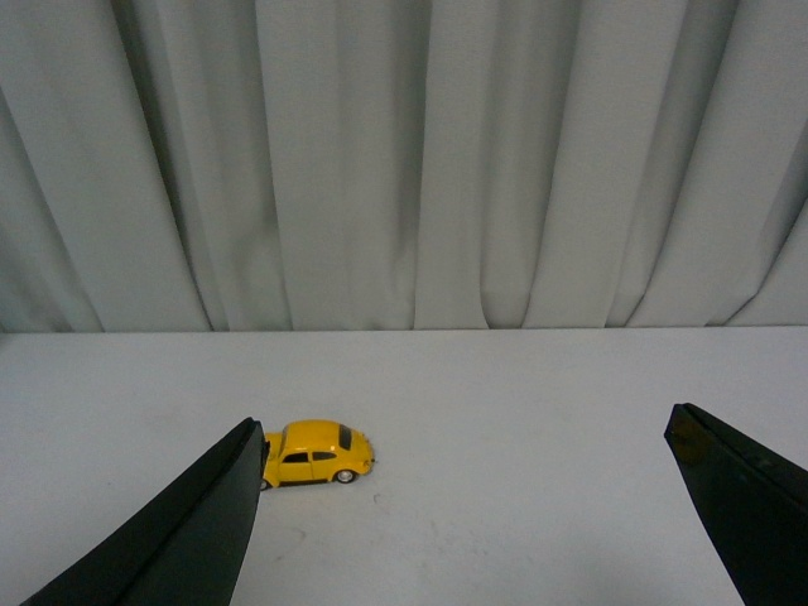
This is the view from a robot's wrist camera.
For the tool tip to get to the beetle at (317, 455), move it 78 millimeters left, 231 millimeters down and 211 millimeters forward.
